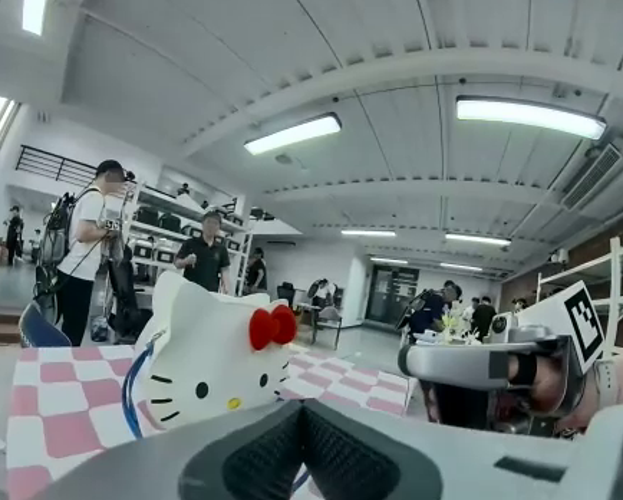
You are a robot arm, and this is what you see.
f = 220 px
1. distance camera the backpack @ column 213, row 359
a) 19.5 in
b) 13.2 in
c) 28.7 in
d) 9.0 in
d
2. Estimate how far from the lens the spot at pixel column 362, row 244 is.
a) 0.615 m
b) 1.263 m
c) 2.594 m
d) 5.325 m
d
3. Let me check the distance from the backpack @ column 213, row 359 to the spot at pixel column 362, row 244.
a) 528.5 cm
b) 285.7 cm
a
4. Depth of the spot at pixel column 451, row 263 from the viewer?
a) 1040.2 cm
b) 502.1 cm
b
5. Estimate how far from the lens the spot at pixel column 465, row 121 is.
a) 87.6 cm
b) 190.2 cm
b
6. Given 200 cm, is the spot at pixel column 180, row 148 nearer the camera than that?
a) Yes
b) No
b
